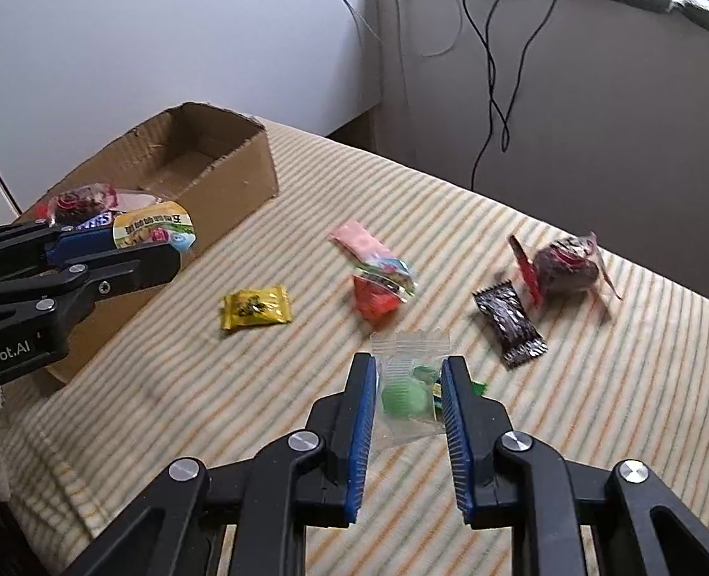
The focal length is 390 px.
**Question:** Check which of the green sweet at <407, 395> and the small yellow sachet at <256, 307> is farther from the camera.
**Answer:** the small yellow sachet

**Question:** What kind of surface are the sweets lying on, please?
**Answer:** A striped cloth

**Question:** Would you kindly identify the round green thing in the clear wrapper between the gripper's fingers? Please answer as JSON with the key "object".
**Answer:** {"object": "wrapped sweet"}

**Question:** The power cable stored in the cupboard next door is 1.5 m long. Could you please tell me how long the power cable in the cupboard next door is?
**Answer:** The power cable in the cupboard next door is 1.5 m long.

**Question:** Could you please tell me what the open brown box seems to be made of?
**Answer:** It seems to be made of cardboard.

